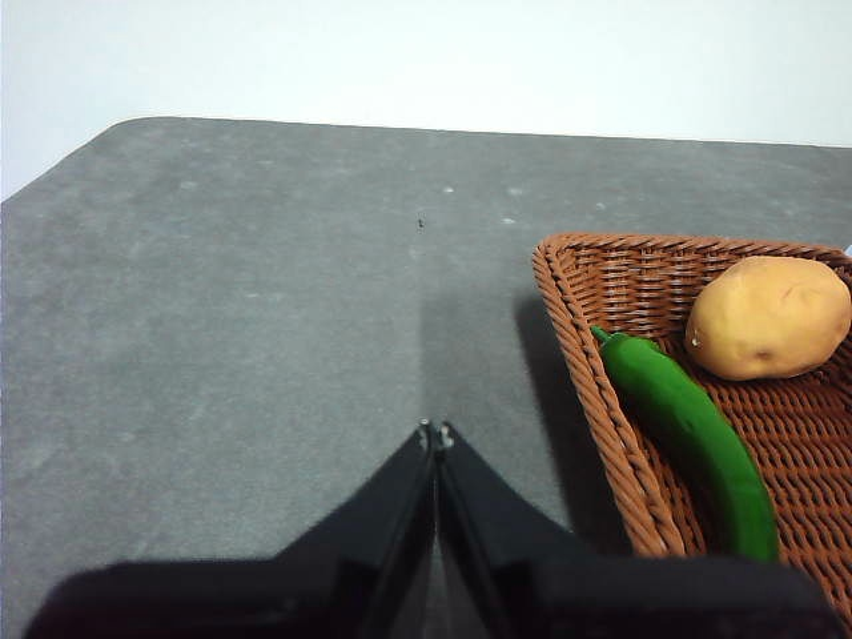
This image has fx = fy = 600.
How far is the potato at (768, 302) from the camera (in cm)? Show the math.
True size ≈ 6.3 cm
Edge pixels: (768, 257), (768, 377)
Size in pixels = 377 - 257 = 120 px
Depth = focal length * true size / size in pixels = 600 * 6.3 / 120 = 31.5 cm
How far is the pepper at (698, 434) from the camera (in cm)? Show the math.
True size ≈ 3.0 cm
Edge pixels: (666, 455), (725, 418)
Size in pixels = sqrt((725 - 666)^2 + (455 - 418)^2) = 70 px
Depth = focal length * true size / size in pixels = 600 * 3.0 / 70 = 25.7 cm
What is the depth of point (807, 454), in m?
0.28
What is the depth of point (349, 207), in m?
0.53
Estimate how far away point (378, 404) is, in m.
0.32
